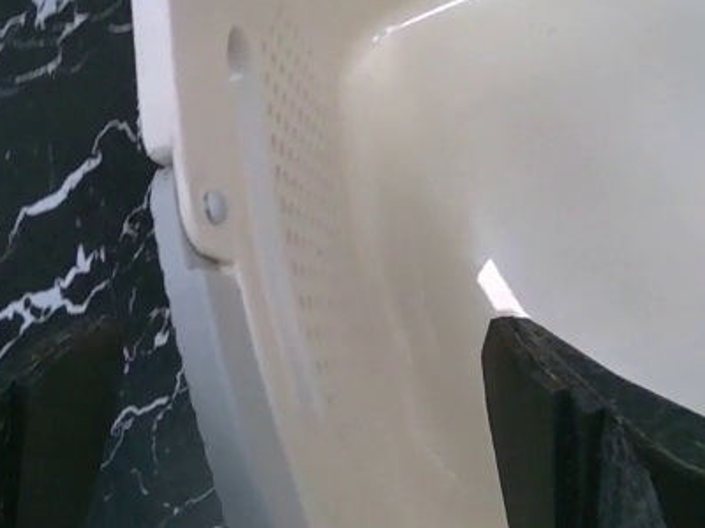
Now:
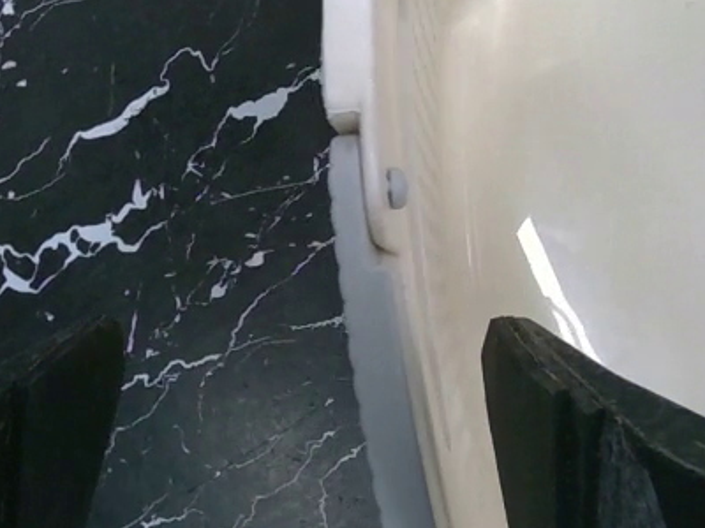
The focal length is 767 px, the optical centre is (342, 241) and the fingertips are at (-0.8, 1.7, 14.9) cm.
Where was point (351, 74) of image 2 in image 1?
[161, 115]
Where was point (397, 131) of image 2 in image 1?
[225, 160]
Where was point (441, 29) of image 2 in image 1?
[329, 79]
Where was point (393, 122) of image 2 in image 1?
[221, 153]
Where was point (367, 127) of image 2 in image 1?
[177, 158]
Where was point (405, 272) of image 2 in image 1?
[241, 279]
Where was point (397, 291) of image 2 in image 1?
[234, 297]
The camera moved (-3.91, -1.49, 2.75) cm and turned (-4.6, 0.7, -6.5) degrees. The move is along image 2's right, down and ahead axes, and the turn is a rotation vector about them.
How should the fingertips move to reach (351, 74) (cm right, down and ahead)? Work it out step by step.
Match in image 1: (161, 115)
Lens distortion: small
With the camera's turn undone = (161, 115) rotated by (4.6, -0.7, 6.5) degrees = (167, 30)
Parallax in x = 167 − 351 = -184 px
Pixels from centre = 167 − 342 = -175 px
Depth = (focal length × move right − pixels from centre × move ahead) / parallax = (767 × (-3.91) − (-175) × 2.75) / (-184) = (-2998.97 − (-481.25)) / (-184) = -2517.72 / (-184) = 13.7 cm
Right of the camera = (x − centre x) × depth / focal length = (351 − 342) × 13.7 / 767 = 0.2 cm
Down from the camera = (y − centre y) × depth / focal length = (74 − 241) × 13.7 / 767 = -3.0 cm
From the fingertips = (right, down, depth) − fingertips = (0.2, -3.0, 13.7) − (-0.8, 1.7, 14.9) = (1.0, -4.7, -1.2) cm
Would closing now pinch that exact spot? no
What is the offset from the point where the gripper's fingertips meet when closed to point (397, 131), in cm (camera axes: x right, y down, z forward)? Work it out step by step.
Match in image 1: (225, 160)
Lens distortion: small
With the camera's turn undone = (225, 160) rotated by (4.6, -0.7, 6.5) degrees = (227, 83)
Parallax in x = 227 − 397 = -170 px
Pixels from centre = 227 − 342 = -115 px
Depth = (focal length × move right − pixels from centre × move ahead) / parallax = (767 × (-3.91) − (-115) × 2.75) / (-170) = (-2998.97 − (-316.25)) / (-170) = -2682.72 / (-170) = 15.8 cm
Right of the camera = (x − centre x) × depth / focal length = (397 − 342) × 15.8 / 767 = 1.1 cm
Down from the camera = (y − centre y) × depth / focal length = (131 − 241) × 15.8 / 767 = -2.3 cm
From the fingertips = (right, down, depth) − fingertips = (1.1, -2.3, 15.8) − (-0.8, 1.7, 14.9) = (1.9, -4.0, 0.9) cm
Would closing now pinch that exact spot? no
